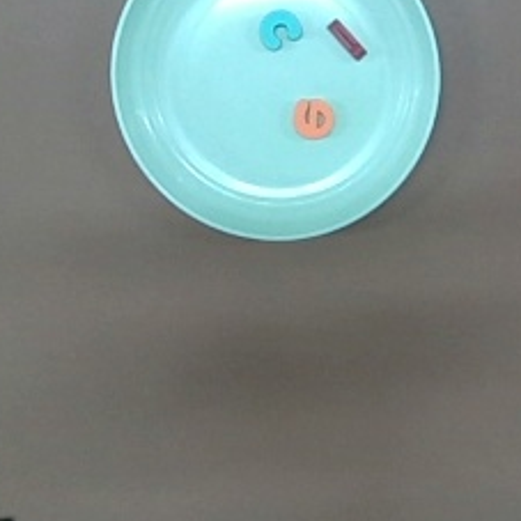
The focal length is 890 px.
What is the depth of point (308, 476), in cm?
61.5
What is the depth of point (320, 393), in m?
0.60
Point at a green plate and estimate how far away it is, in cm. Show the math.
Location: (175, 122)
Endpoints: (111, 75), (441, 75)
Size in the image = 441 − 111 = 330 px
Actual size ≈ 19.9 cm
Distance = focal length × actual size / size in the image = 890 × 19.9 / 330 = 53.7 cm
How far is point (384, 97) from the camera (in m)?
0.55
